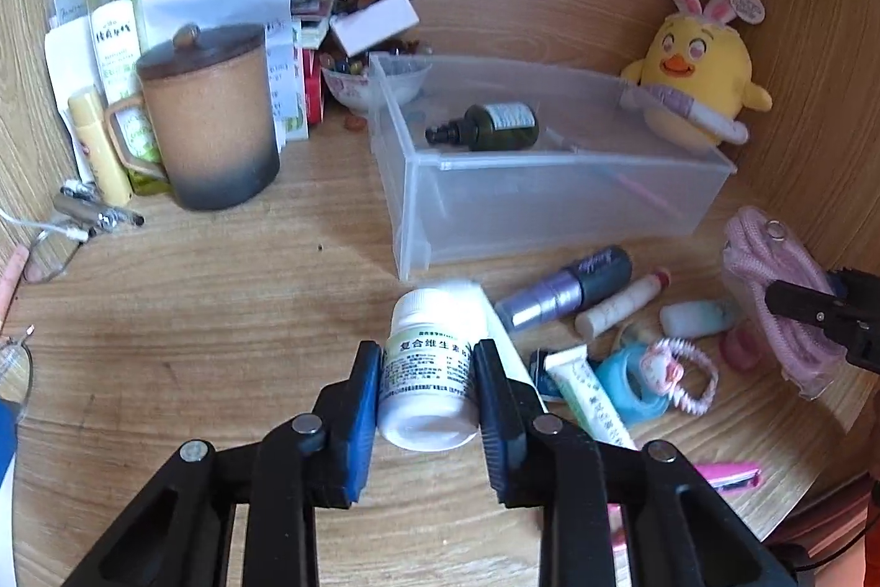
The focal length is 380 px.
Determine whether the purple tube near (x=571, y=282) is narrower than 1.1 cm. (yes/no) no
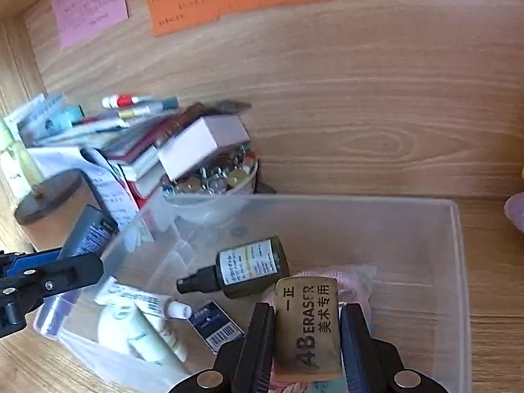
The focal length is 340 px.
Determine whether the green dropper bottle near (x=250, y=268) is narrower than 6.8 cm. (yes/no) yes
